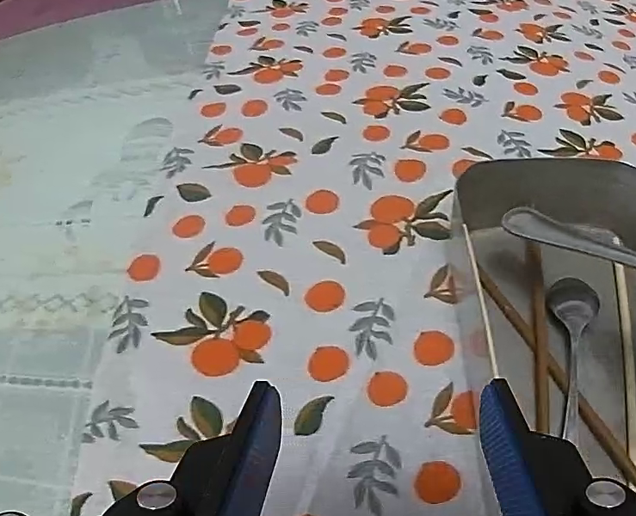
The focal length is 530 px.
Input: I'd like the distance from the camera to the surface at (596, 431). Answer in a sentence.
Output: The distance between the lens and the surface at (596, 431) is 8.7 in.
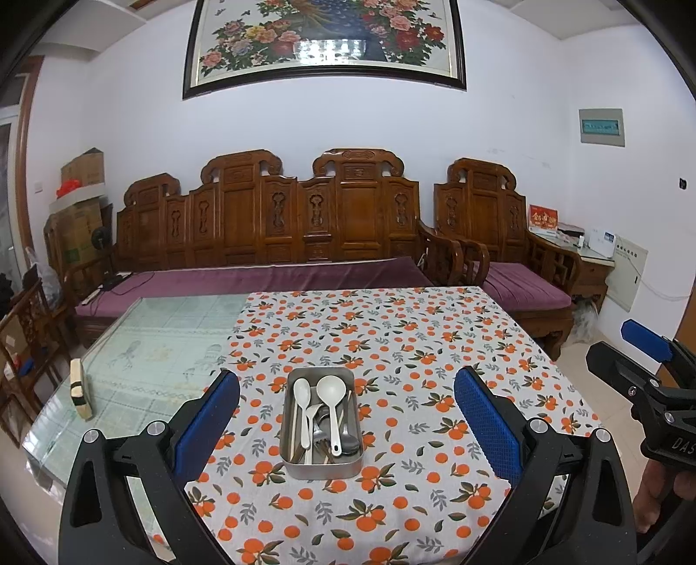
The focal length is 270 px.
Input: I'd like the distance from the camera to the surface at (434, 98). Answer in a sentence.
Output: The distance between the lens and the surface at (434, 98) is 49.4 in.
